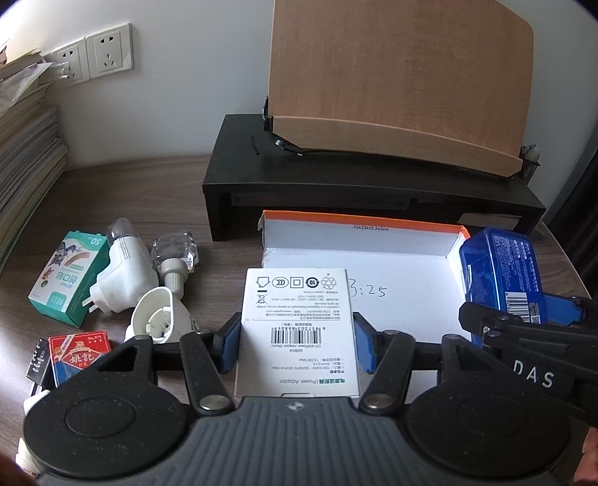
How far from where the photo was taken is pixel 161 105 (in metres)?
0.367

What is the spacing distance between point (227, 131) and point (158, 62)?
184mm

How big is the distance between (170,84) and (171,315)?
371 mm

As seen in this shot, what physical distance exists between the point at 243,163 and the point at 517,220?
436 mm

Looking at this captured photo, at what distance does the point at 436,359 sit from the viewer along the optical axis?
0.088 meters

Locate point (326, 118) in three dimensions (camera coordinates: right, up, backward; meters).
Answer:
(0.032, 0.153, -0.285)

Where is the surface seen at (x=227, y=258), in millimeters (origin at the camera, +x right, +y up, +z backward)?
(-75, -3, -290)

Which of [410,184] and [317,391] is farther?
[410,184]

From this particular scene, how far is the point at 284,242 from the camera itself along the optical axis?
0.968 ft

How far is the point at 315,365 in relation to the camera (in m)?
0.123

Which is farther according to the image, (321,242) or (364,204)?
(364,204)

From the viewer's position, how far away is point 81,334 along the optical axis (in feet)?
0.599

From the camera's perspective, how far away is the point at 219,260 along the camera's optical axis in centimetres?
28.8

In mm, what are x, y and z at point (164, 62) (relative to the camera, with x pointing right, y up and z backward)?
(-203, 295, -315)

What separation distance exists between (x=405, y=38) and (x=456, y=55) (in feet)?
0.252

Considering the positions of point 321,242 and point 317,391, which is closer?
point 317,391

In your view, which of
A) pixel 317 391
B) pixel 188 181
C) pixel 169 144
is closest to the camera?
pixel 317 391

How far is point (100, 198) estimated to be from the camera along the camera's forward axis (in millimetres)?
343

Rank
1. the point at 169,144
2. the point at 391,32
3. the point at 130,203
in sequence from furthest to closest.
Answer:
the point at 169,144
the point at 130,203
the point at 391,32

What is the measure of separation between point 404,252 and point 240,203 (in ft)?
0.687

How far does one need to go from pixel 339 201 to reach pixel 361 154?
0.212 ft

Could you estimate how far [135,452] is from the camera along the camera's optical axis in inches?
1.50

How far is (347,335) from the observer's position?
0.432 ft
